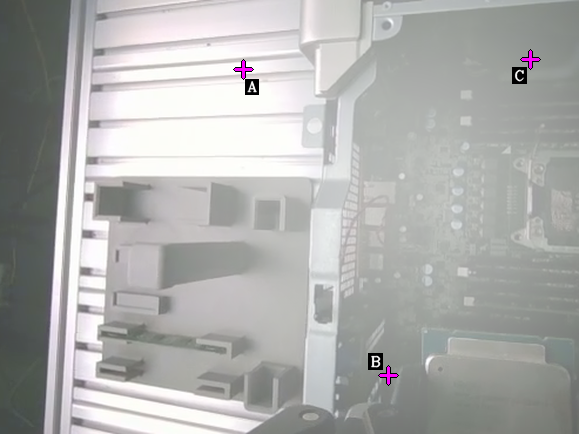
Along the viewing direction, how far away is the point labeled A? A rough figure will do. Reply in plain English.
The distance between the camera and the point labeled A comes out to 16 inches.

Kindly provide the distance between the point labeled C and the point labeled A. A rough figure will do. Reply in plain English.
The estimated distance from the point labeled A to the point labeled C is 9 inches.

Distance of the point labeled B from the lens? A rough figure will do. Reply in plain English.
The point labeled B lies at roughly 12 inches from the camera.

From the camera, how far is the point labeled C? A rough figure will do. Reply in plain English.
In this image, the depth of the point labeled C is roughly 11 inches.

